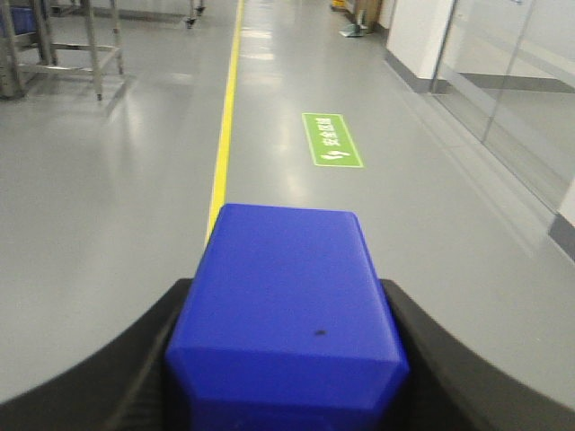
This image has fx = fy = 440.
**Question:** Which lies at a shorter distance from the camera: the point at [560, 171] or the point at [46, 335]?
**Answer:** point at [46, 335]

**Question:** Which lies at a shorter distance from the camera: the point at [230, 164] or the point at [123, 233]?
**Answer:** point at [123, 233]

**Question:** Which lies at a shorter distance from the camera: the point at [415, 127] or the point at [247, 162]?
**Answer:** point at [247, 162]

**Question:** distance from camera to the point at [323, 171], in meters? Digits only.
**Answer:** 2.29

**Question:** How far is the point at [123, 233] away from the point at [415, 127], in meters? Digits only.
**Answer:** 1.96

